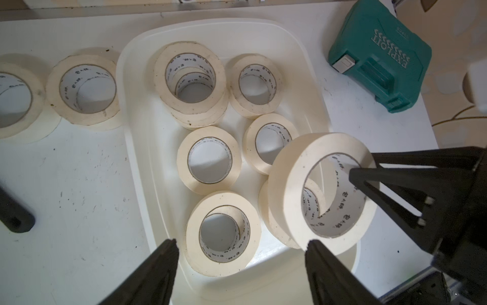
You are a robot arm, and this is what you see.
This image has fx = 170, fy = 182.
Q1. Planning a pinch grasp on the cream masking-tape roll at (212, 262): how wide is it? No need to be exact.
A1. 0.12m

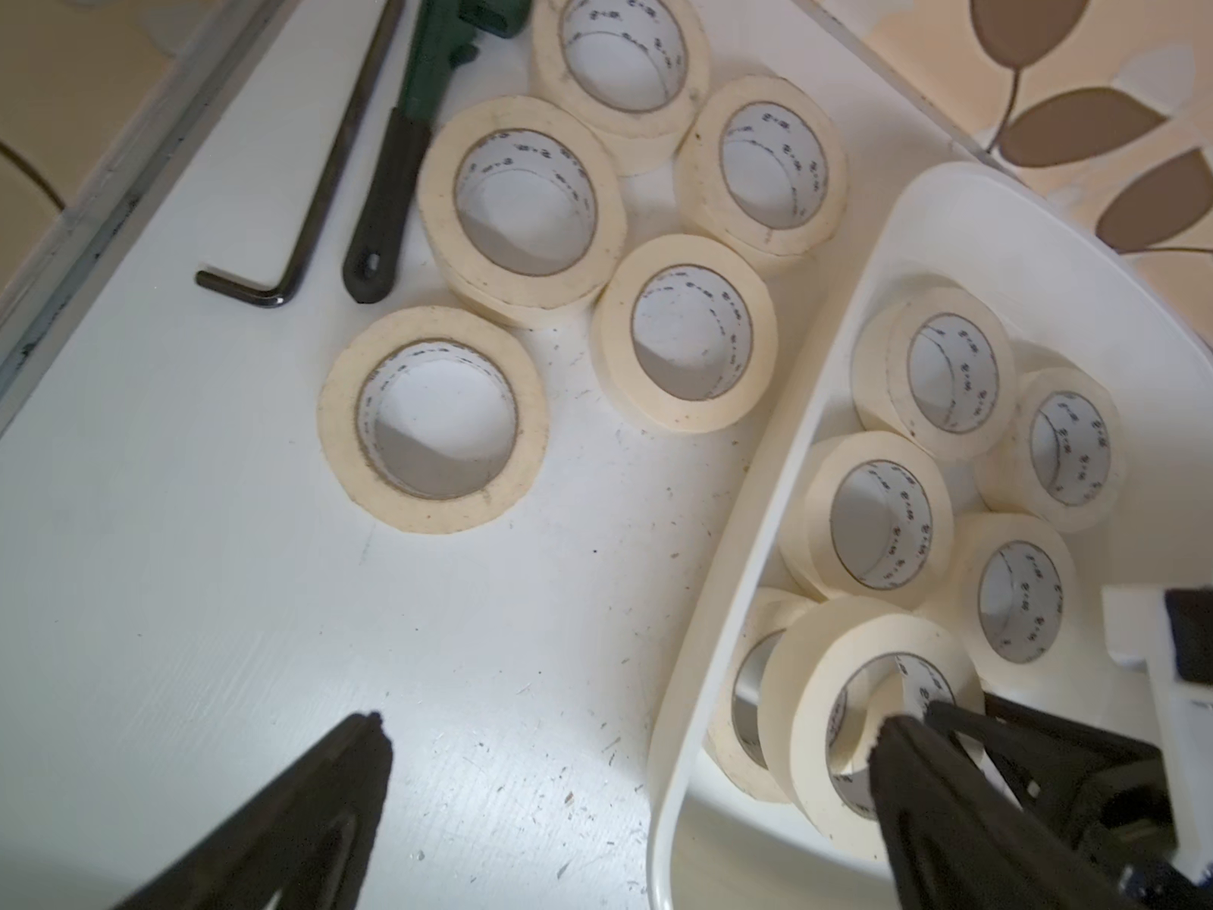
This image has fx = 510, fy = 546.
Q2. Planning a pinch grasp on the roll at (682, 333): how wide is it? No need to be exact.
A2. 0.12m

